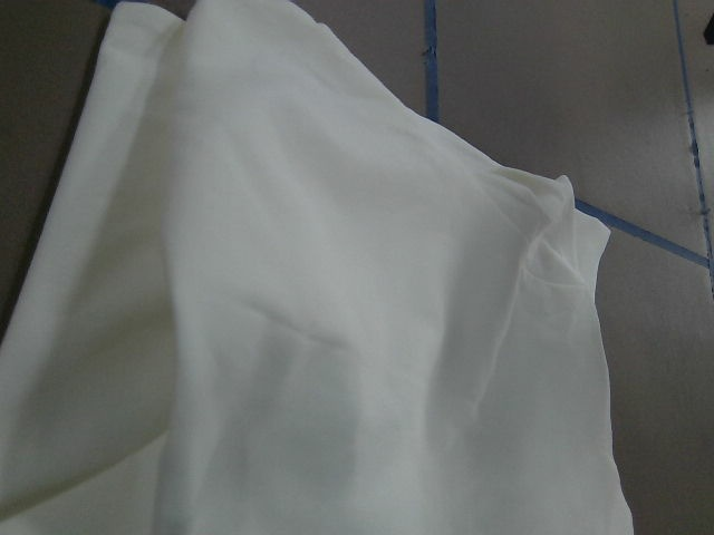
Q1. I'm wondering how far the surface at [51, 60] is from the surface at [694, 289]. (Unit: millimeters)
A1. 541mm

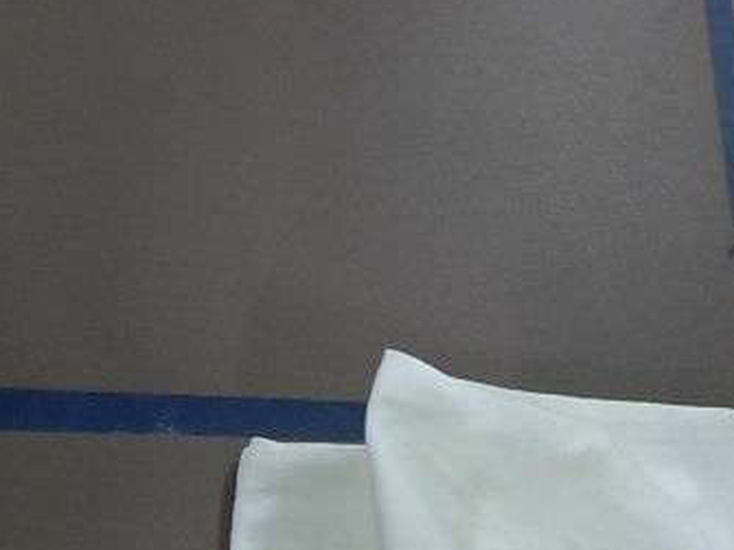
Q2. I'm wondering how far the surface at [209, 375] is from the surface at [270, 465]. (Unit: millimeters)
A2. 28mm

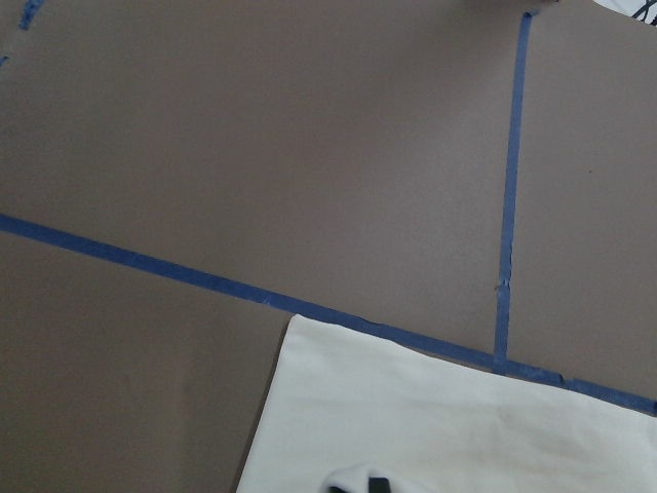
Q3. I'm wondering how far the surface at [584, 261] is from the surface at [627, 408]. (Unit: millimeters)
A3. 113mm

